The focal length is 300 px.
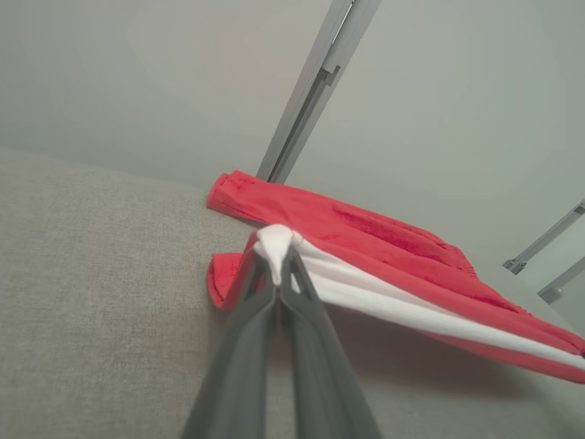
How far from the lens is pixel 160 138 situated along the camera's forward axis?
20.49 inches

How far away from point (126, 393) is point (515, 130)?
2.922 ft

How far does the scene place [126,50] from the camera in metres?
0.429

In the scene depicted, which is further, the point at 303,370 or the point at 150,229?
the point at 150,229

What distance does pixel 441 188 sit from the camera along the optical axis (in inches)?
30.58

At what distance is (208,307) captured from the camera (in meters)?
0.183

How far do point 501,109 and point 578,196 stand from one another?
0.560m

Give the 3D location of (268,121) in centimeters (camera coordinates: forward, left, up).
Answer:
(55.8, 4.4, 18.1)

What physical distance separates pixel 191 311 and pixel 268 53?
446 millimetres

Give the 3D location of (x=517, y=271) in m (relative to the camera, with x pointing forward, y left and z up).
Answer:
(1.128, -0.849, -0.195)

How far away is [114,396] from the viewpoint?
0.124 metres

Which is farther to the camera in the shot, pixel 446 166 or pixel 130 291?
pixel 446 166

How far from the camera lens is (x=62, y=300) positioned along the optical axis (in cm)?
14.8

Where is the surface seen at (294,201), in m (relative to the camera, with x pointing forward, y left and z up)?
(0.323, -0.002, 0.019)

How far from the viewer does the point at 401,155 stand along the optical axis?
68.5 centimetres

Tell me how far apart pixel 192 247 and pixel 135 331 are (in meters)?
0.081

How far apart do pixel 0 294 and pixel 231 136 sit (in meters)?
0.461

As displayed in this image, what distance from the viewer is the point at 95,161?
0.511 metres

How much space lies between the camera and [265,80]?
0.511 metres

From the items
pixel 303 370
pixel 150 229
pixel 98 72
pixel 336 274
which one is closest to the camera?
pixel 303 370

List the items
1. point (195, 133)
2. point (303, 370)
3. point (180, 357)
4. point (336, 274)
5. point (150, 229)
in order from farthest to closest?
point (195, 133), point (150, 229), point (180, 357), point (336, 274), point (303, 370)

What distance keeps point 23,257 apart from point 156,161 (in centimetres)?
41.9

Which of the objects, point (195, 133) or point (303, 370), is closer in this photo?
point (303, 370)
